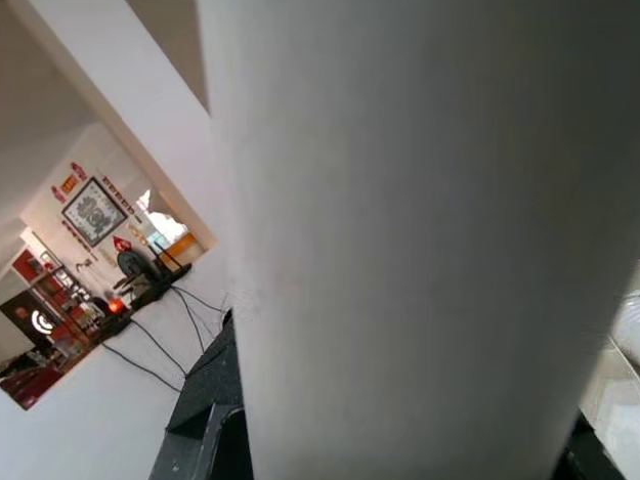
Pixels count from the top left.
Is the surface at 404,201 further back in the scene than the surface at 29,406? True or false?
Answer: false
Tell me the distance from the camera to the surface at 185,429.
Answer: 6.5cm
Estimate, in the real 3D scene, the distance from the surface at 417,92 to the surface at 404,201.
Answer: 1.1cm
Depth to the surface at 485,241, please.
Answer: 4.5cm
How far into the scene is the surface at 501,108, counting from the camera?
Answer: 4.1cm
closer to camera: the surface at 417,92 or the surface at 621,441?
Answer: the surface at 417,92
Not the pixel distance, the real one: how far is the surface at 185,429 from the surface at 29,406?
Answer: 133.9cm
